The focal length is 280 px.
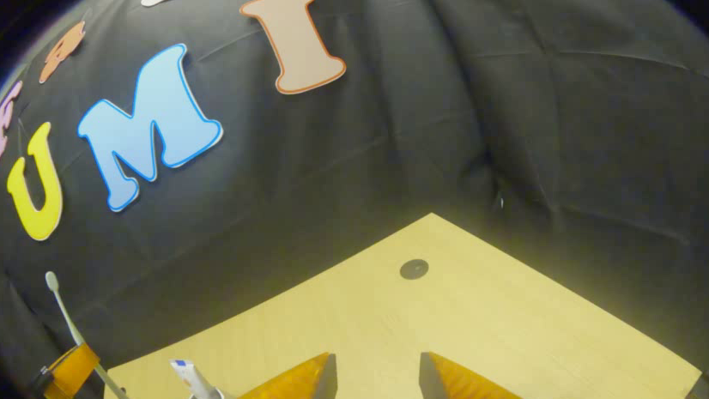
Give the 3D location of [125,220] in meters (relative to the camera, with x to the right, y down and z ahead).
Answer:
(-0.512, 0.018, 0.479)

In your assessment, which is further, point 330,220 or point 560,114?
point 330,220

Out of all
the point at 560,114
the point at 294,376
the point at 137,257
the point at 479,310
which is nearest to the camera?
the point at 294,376

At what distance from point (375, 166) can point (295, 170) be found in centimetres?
17.7

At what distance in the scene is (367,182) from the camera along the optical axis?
2.073 ft

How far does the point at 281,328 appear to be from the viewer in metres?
0.456

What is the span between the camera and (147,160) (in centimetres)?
46.7

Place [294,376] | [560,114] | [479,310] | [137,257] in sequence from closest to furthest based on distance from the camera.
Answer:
[294,376] → [479,310] → [560,114] → [137,257]

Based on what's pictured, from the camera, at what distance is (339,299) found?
19.23 inches

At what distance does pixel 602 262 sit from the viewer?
1.299 ft

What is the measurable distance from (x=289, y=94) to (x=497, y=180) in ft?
1.762

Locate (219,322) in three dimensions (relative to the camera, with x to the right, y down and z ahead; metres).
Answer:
(-0.343, 0.326, 0.581)

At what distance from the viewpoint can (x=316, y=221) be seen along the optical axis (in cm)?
60.8

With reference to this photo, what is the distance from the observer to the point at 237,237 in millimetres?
552

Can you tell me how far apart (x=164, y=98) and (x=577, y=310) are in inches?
31.69

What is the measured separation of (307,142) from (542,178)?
493 mm

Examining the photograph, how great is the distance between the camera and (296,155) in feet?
1.833

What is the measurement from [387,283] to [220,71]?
22.17 inches

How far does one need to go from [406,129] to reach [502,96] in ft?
0.768

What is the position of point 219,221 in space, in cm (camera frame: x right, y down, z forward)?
(-27.6, 4.1, 53.3)

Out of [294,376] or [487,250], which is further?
[487,250]

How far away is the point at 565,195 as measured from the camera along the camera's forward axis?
1.526 feet

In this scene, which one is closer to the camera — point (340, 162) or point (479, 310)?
point (479, 310)
